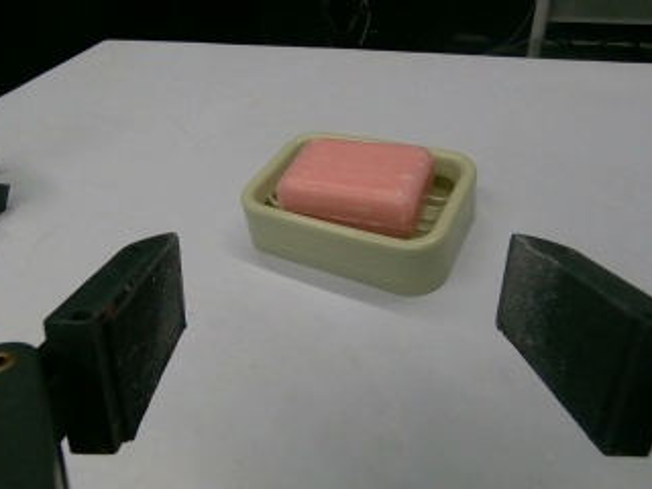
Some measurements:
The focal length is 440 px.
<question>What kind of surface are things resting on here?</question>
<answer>They are resting on a plain, white, flat tabletop.</answer>
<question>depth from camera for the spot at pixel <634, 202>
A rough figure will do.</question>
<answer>Approximately 25 centimeters.</answer>
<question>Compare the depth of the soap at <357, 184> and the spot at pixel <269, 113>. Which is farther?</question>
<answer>The spot at pixel <269, 113>.</answer>
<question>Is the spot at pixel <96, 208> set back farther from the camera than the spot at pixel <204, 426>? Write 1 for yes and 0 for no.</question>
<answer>1</answer>
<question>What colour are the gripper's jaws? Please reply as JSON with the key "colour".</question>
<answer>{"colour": "black"}</answer>
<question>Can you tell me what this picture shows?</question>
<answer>A pink bar of soap sits in a pale green-cream soap dish on a white table, with two dark gripper jaws in the foreground.</answer>
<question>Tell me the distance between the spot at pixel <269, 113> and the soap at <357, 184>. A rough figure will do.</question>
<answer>It's about 20 centimeters.</answer>
